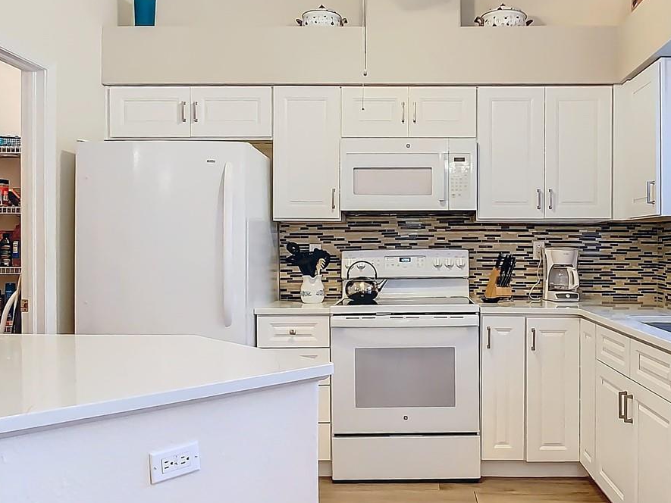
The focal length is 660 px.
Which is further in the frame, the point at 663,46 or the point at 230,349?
the point at 663,46

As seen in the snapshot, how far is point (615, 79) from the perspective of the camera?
11.1 ft

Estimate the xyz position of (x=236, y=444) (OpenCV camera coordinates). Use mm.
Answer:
(-221, 441, 1525)

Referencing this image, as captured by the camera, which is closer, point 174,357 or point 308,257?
point 174,357

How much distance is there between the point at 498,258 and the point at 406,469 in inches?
51.2

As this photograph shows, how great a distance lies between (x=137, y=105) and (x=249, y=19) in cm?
88

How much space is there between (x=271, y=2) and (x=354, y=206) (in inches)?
55.1

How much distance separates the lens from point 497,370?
323 centimetres

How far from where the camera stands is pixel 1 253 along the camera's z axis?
13.5 ft

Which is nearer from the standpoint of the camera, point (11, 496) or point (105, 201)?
point (11, 496)

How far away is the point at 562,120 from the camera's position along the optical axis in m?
3.44

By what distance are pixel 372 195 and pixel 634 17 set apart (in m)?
1.58

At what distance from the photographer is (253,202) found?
332cm

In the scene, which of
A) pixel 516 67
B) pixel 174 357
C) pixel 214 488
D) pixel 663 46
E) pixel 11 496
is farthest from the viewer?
pixel 516 67

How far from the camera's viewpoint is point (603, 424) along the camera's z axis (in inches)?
112

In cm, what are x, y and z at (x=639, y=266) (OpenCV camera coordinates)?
(178, 9, 368)

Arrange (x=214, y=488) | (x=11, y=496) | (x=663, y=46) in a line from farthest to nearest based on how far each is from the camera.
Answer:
(x=663, y=46) > (x=214, y=488) > (x=11, y=496)

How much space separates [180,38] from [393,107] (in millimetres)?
1182

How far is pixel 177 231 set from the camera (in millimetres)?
3102

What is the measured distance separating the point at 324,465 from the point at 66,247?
1633mm

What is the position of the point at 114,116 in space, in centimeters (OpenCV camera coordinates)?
(-115, -72, 366)

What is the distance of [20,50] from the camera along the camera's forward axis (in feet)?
9.28

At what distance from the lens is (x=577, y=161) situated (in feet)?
11.3
